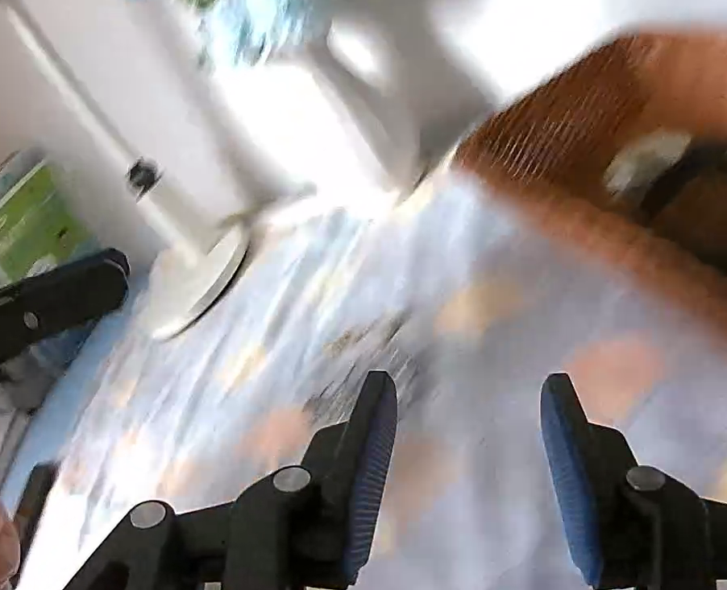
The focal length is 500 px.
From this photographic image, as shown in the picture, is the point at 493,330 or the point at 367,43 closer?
the point at 493,330

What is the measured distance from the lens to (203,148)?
1.852ft

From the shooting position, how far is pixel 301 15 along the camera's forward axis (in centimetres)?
29.6

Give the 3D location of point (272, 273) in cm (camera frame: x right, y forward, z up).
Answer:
(-8.5, 46.2, 1.9)

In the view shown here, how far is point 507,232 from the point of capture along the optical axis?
0.311 m

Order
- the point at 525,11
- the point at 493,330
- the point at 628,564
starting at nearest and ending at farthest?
the point at 628,564
the point at 493,330
the point at 525,11

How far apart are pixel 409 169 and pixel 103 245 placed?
0.617 meters

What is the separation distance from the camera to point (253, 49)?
32.3cm

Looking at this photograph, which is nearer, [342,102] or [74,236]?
[342,102]

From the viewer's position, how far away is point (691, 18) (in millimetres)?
302

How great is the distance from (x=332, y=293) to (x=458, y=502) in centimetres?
21.1

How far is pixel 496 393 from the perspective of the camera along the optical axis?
0.761 ft

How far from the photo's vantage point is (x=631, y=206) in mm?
228

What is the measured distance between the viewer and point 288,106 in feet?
1.259

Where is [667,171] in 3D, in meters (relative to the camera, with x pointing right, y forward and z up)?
(0.137, 0.191, 0.056)

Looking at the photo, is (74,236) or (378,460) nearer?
(378,460)

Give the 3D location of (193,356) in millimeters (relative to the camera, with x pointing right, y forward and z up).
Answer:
(-160, 444, -58)

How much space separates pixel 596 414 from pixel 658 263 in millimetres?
76

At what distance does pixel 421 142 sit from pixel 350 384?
10.62 inches

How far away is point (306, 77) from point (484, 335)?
0.238 metres

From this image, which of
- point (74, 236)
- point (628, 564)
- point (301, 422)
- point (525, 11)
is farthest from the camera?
point (74, 236)

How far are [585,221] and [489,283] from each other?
107 millimetres

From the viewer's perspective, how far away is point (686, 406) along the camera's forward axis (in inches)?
6.59
